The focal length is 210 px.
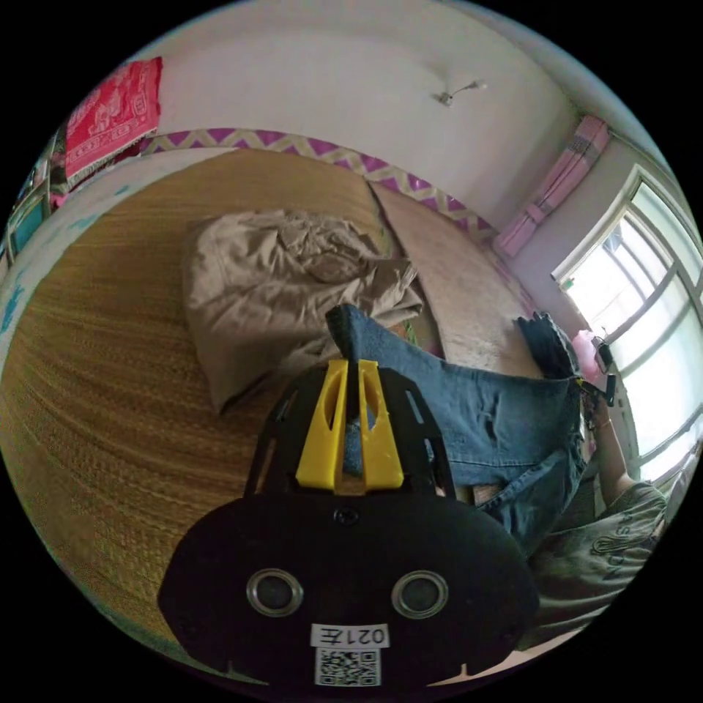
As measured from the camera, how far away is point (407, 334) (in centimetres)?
36.2

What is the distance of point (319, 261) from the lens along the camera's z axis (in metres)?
0.326

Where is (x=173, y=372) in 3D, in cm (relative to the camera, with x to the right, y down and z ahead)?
(-21.0, 1.8, 18.5)

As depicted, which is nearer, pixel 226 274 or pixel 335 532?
pixel 335 532

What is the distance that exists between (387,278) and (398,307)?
54mm

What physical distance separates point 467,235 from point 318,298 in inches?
67.22

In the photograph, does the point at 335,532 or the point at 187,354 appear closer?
the point at 335,532

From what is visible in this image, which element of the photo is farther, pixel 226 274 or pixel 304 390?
pixel 226 274

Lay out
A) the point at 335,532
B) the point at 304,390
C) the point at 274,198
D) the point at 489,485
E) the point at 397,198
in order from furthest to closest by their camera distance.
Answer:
the point at 397,198 → the point at 274,198 → the point at 489,485 → the point at 304,390 → the point at 335,532

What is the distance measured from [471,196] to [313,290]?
1.945m

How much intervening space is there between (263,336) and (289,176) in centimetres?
89.7

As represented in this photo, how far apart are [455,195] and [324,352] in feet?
6.221

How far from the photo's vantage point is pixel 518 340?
641 millimetres

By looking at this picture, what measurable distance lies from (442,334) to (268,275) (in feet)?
1.168

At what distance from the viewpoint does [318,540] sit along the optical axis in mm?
40

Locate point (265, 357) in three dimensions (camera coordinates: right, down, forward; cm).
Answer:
(-9.2, 0.1, 20.2)

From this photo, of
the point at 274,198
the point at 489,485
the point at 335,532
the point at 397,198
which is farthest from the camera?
the point at 397,198

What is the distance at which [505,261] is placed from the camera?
148.5 centimetres

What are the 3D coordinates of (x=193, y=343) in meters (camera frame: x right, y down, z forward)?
(-0.199, -0.017, 0.211)

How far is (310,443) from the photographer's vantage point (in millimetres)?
72

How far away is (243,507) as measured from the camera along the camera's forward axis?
1.79 inches

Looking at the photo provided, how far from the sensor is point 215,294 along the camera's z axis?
21.5cm

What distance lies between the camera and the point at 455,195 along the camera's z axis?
1292 millimetres
